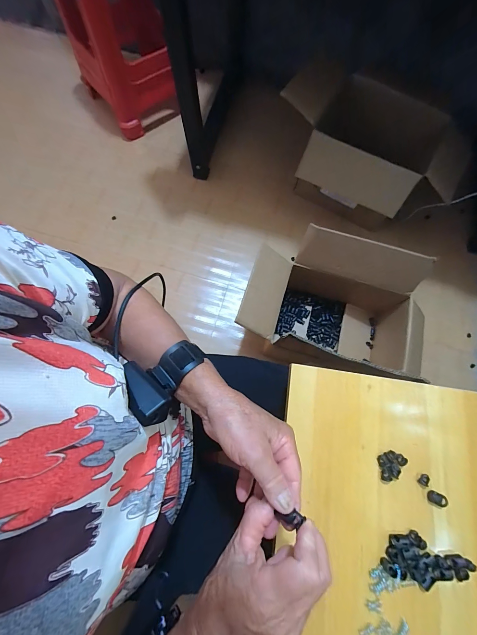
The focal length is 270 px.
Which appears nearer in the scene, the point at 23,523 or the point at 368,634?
the point at 23,523

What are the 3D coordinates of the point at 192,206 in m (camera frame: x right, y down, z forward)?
(-0.183, -0.437, 1.057)

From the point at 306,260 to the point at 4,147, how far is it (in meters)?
1.36

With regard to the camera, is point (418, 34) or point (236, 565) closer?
point (236, 565)

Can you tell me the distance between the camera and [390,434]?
36.4cm

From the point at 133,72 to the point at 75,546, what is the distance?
1326mm

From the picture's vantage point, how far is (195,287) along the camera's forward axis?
3.112 feet

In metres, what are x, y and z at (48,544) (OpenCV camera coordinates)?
(-0.119, 0.143, 0.168)

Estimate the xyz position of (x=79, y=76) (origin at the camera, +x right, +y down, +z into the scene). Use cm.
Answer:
(-67.0, -101.3, 112.8)

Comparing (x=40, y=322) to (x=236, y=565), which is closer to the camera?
(x=40, y=322)

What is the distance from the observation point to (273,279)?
743 mm

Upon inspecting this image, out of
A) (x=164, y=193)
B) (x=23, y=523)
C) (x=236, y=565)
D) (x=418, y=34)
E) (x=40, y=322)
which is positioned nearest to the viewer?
(x=23, y=523)

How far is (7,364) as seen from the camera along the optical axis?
163mm

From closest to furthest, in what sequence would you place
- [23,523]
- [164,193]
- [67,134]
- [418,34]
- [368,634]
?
[23,523]
[368,634]
[418,34]
[164,193]
[67,134]

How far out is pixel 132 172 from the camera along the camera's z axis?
40.69 inches

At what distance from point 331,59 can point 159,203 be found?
0.72 metres

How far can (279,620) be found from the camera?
0.627 ft

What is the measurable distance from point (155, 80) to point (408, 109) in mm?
907

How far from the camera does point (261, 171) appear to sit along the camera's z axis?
1.06 metres

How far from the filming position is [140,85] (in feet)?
3.34

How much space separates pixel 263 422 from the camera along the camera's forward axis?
10.01 inches

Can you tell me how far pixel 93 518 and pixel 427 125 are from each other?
1.32 metres

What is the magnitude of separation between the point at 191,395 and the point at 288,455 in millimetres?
112
